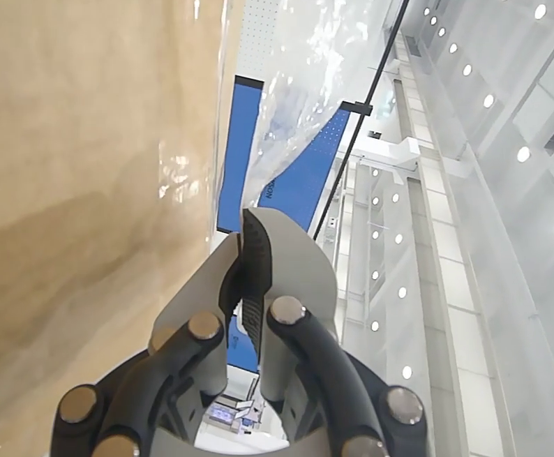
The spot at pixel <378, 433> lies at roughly 6.3 cm from the camera.
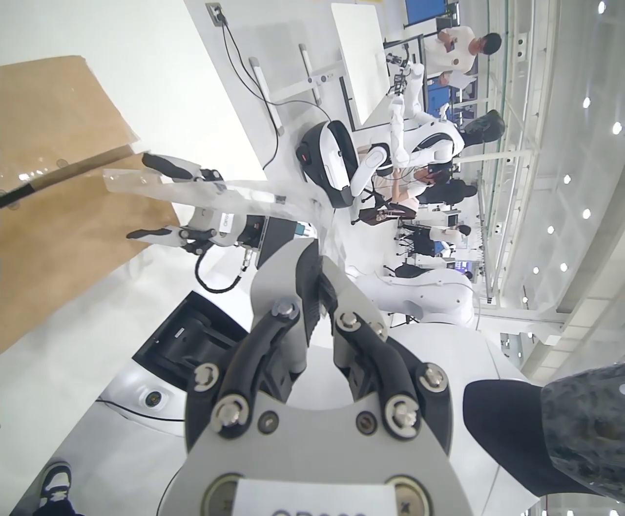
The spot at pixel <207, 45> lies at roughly 117.1 cm from the camera.
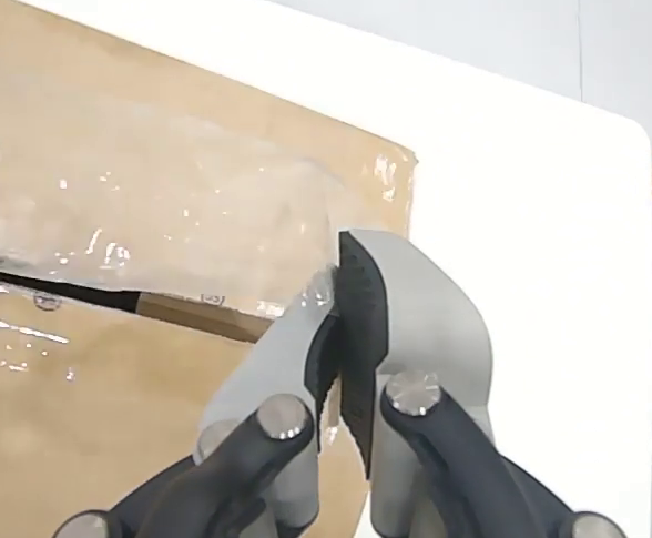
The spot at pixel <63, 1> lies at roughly 40.7 cm from the camera.
